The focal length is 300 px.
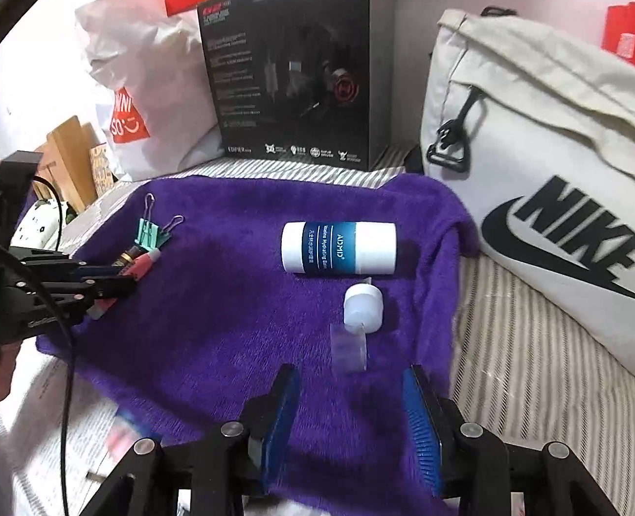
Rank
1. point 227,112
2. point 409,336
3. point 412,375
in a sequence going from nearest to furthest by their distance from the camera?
1. point 412,375
2. point 409,336
3. point 227,112

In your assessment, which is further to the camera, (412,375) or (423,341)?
(423,341)

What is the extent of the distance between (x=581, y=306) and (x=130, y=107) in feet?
1.606

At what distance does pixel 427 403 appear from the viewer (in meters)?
0.079

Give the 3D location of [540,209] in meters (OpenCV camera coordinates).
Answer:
(0.139, -0.036, 0.151)

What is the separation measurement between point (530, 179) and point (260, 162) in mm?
319

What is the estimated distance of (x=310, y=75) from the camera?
27.6 cm

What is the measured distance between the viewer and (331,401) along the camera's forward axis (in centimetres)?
14.8

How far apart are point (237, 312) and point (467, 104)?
217mm

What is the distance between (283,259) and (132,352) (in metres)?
0.134

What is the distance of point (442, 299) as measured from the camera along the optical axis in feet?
0.507

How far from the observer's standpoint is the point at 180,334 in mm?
192

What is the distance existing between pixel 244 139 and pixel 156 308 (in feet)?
0.831

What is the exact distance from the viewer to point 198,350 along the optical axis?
18.2cm

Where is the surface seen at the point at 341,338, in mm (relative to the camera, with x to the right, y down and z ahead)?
(13, 42, 155)

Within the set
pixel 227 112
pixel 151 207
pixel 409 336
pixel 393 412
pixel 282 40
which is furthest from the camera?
pixel 227 112

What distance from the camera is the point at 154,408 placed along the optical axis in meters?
0.121

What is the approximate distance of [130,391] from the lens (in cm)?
12.9

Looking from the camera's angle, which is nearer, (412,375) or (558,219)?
(412,375)

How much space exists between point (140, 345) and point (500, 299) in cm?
26.8

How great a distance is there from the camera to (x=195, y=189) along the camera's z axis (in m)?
0.289

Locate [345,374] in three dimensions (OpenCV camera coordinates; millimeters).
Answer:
(15, 65, 159)
